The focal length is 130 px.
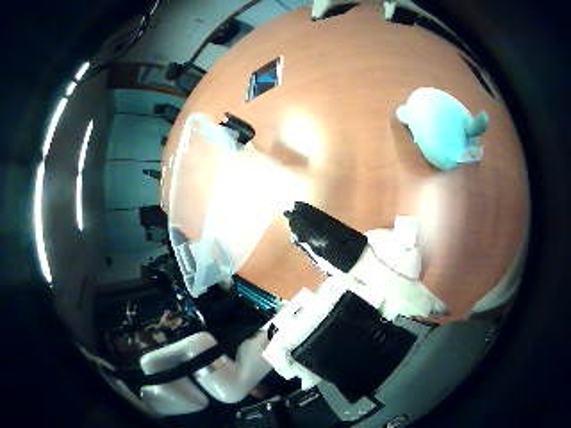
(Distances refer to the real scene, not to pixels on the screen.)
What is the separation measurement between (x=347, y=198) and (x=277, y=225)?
0.565 feet

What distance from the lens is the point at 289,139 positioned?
28.8 centimetres

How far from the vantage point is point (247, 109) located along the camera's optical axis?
0.377 meters

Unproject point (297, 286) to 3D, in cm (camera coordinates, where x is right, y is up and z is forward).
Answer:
(3.3, -18.8, 30.4)

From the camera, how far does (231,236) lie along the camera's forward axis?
0.785 feet

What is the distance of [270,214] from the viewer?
307 mm

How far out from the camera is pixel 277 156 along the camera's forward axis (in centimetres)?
31.3

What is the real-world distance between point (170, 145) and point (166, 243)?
3919 millimetres

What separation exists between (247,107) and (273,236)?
1.391 ft

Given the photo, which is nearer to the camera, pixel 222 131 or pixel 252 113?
pixel 222 131

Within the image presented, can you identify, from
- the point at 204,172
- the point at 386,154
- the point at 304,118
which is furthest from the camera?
the point at 204,172

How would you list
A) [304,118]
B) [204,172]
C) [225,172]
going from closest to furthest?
[225,172] → [304,118] → [204,172]

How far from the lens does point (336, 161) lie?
233 mm

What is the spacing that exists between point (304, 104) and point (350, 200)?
9.45 inches

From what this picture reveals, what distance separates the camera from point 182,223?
0.444 m

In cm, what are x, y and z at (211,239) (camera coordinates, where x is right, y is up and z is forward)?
(-11.4, -4.7, 19.5)

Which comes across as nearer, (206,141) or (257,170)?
(257,170)

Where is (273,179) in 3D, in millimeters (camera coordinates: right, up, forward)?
(-18, 56, 241)

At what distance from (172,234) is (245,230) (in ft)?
1.264

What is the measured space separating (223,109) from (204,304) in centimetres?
109.2

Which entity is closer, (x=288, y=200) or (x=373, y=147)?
(x=373, y=147)

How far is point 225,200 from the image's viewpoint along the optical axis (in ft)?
0.553

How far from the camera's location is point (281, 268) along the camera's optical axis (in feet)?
1.081
